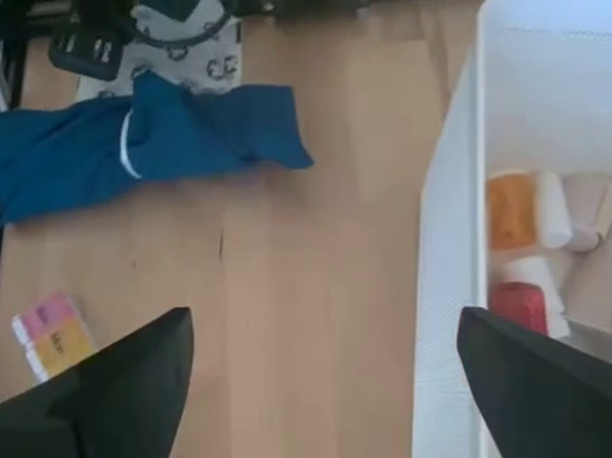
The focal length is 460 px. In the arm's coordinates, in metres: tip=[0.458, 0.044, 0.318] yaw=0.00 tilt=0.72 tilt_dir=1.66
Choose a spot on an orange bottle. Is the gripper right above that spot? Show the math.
Orange bottle: pixel (510, 214)
Where the gripper would land: (314, 402)
Error right in the image ≈ 0.176 m
Error up in the image ≈ 0.156 m
Image right, in the arm's axes = (cos(yaw), sin(yaw)) = (cos(0.00), sin(0.00)) = (1.000, 0.000)
Image up, in the arm's axes = (-sin(yaw), cos(yaw)) = (0.000, 1.000)
Move = error right × image right + error up × image up = 0.176 × (1.000, 0.000) + 0.156 × (0.000, 1.000) = (0.176, 0.156) m
Goal = tip + move = (0.458, 0.044) + (0.176, 0.156) = (0.634, 0.200) m
Distance to move = √(0.176² + 0.156²) = 0.235 m
Lined up (within 0.02 m)? 0.235 ≥ 0.02, so no
